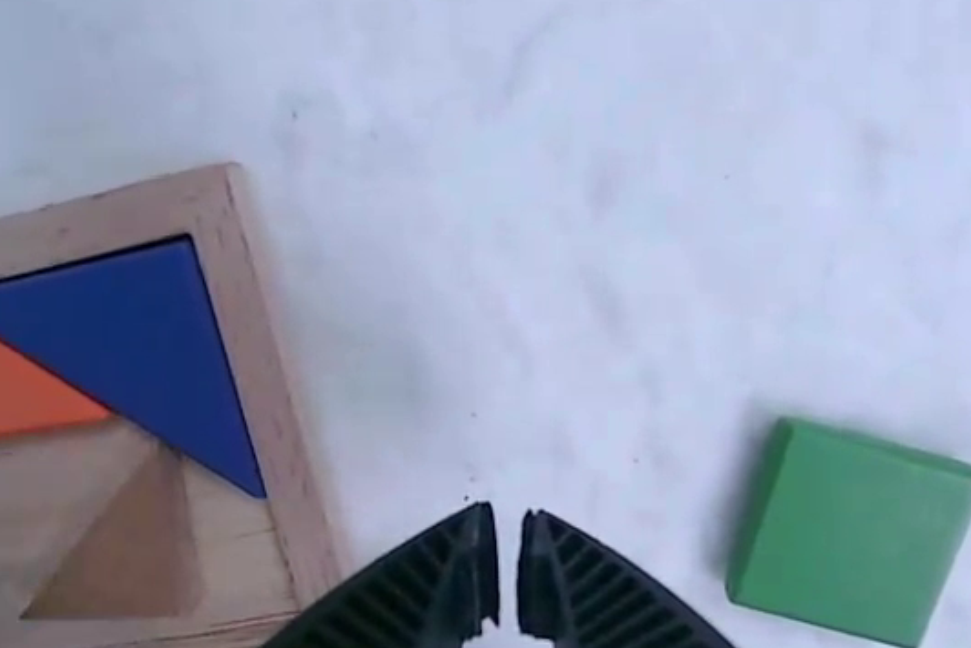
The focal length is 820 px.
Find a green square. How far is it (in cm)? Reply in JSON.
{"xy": [853, 530], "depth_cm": 14.7}
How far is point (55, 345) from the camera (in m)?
0.146
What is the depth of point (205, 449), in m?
0.150
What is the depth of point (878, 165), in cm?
14.0
